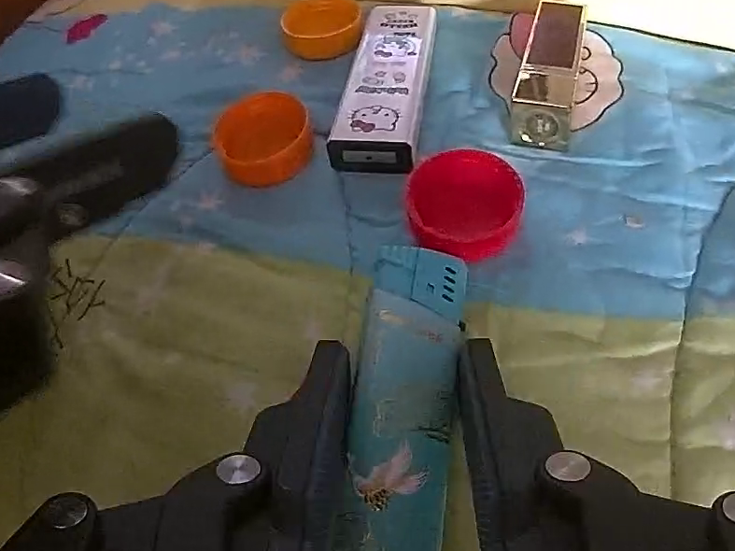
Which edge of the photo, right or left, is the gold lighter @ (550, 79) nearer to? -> right
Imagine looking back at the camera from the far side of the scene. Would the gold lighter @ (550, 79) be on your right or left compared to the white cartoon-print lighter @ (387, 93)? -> left
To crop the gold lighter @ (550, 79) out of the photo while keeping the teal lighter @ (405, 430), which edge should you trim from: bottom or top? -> top
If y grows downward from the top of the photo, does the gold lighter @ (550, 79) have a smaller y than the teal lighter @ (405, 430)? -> yes
